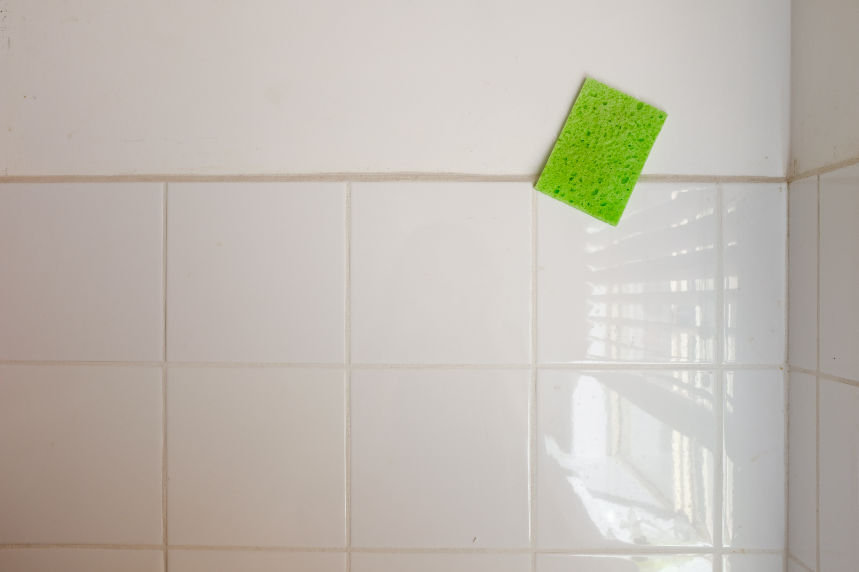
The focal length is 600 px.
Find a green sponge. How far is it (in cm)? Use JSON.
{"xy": [600, 152], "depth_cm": 49.1}
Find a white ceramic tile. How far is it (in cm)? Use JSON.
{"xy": [803, 468], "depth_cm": 47.3}
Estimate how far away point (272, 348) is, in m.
0.494
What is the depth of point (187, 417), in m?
0.494
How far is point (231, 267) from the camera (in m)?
0.494
